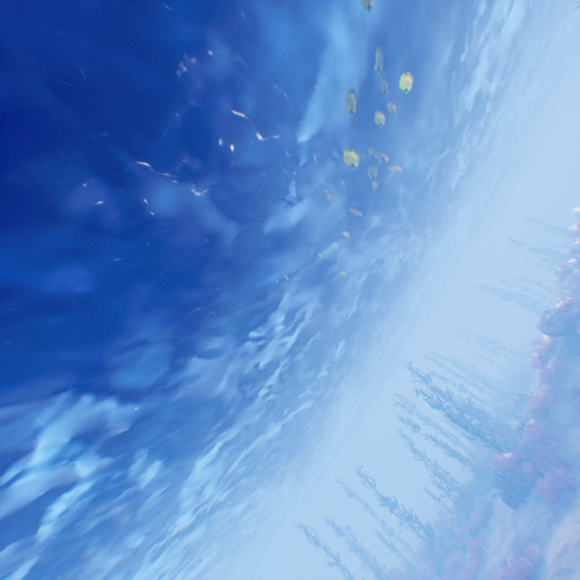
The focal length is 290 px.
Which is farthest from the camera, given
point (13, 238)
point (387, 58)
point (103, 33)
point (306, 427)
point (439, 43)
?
point (306, 427)

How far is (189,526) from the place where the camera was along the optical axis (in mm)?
17672

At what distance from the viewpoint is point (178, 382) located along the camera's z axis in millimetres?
10289

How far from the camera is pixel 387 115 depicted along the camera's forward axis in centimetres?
1175

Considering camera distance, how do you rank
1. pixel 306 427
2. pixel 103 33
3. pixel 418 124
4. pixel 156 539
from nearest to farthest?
pixel 103 33, pixel 418 124, pixel 156 539, pixel 306 427

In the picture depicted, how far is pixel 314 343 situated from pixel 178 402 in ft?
30.0

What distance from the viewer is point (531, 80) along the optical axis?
25.4m

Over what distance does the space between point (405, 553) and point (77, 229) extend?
132 feet

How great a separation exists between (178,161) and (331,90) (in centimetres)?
546

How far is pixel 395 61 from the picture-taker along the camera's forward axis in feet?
34.3

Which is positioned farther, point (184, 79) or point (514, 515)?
point (514, 515)

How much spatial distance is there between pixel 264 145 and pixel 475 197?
107 feet

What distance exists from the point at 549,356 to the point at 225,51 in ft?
70.7

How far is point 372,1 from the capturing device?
6.60m

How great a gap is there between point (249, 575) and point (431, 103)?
65592 millimetres

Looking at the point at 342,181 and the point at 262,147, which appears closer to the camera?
the point at 262,147

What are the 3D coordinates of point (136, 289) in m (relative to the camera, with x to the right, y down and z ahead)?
(-3.88, -0.01, 7.33)

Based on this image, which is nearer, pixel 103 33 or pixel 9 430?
pixel 103 33

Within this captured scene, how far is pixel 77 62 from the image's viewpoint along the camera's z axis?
4.62 m

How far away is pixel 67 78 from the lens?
4633mm

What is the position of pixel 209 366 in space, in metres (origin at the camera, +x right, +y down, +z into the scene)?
(-3.10, 2.96, 11.20)

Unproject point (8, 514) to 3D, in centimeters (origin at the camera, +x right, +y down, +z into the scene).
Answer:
(-756, 603, 779)

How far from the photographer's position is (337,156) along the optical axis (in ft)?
35.0
